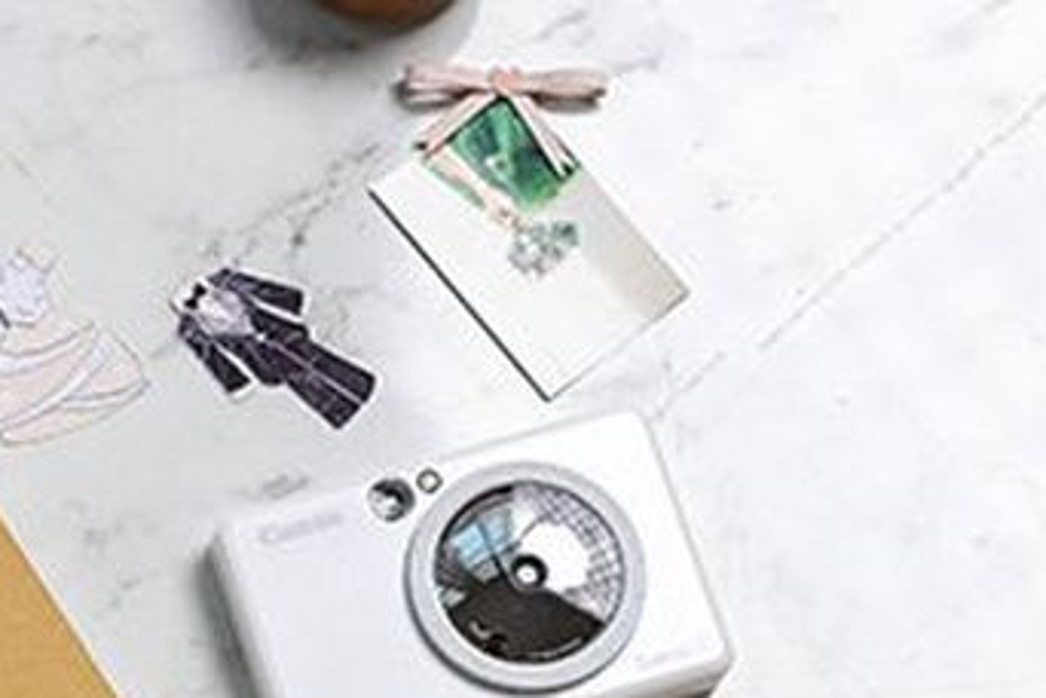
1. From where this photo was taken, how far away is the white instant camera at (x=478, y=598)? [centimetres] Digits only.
101.1
